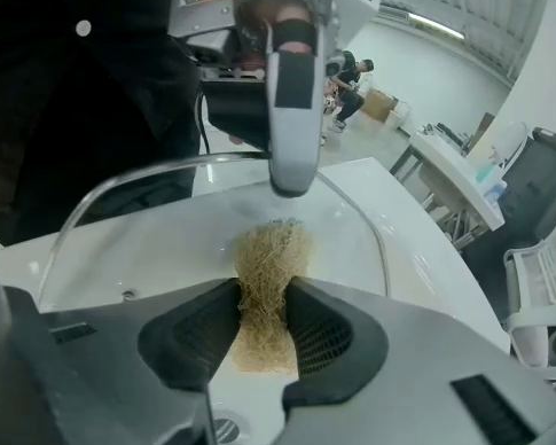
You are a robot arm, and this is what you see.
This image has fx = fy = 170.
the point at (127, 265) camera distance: 9.1 centimeters.
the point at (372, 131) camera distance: 314.3 centimeters.
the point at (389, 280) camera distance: 15.4 centimeters.
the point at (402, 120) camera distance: 362.8 centimeters.
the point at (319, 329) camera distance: 8.1 centimeters.
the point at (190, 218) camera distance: 12.0 centimeters.
